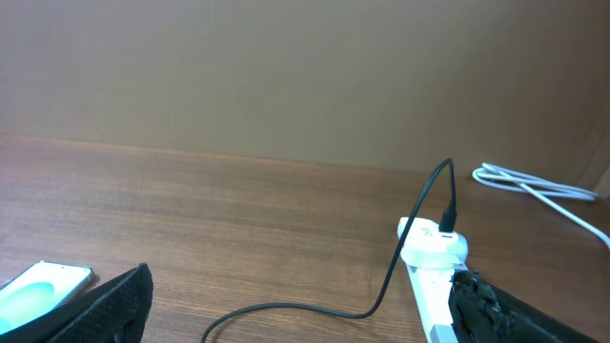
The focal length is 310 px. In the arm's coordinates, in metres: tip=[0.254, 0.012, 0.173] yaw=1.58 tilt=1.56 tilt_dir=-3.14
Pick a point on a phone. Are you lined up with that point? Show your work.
Phone: at (51, 281)
Where the gripper would land if it went straight down: below the image
Offset right in the image: about -0.241 m
Offset up in the image: about 0.160 m
Image right, in the arm's axes = (cos(yaw), sin(yaw)) = (cos(1.58), sin(1.58)) = (-0.009, 1.000)
Image up, in the arm's axes = (-sin(yaw), cos(yaw)) = (-1.000, -0.009)
Move = offset right * image right + offset up * image up = -0.241 * (-0.009, 1.000) + 0.160 * (-1.000, -0.009) = (-0.158, -0.242) m
Goal = tip + move = (0.254, 0.012) + (-0.158, -0.242) = (0.096, -0.230) m
Distance to move = sqrt((-0.158)^2 + (-0.242)^2) = 0.289 m
Lined up (within 0.02 m)? 0.289 >= 0.02, so no
